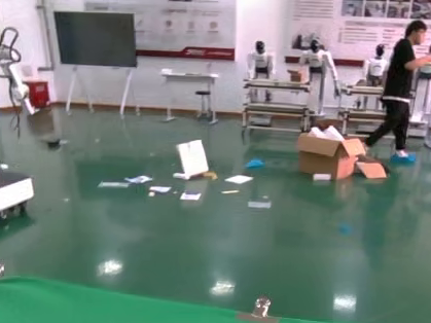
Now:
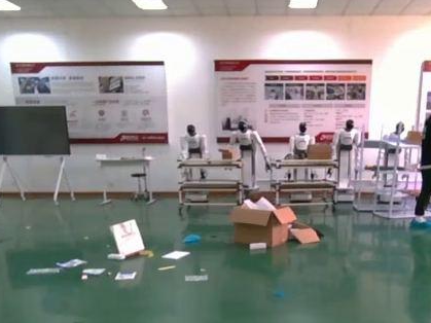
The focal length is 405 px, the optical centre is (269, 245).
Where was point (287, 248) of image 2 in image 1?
[351, 182]
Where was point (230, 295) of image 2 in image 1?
[292, 225]
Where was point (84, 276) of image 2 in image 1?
[152, 193]
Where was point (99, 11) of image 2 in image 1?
out of view
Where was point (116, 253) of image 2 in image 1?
[181, 173]
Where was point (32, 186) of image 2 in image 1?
[100, 98]
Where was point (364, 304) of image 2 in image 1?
[429, 249]
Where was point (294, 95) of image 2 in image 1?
[375, 11]
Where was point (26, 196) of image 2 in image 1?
[94, 108]
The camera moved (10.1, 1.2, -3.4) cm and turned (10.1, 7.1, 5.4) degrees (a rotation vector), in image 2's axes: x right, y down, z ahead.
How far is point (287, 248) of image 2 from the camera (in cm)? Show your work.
In image 1: (351, 182)
Lens distortion: small
With the camera's turn undone = (351, 182) rotated by (-10.1, -7.1, -5.4) degrees = (296, 249)
Shift in x = 296 − 287 = 9 px, too small to triangulate
Estimated depth ≈ 461.3 cm
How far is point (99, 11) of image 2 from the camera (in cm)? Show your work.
In image 1: out of view, so can't triangulate
Estimated depth ≈ 695.7 cm
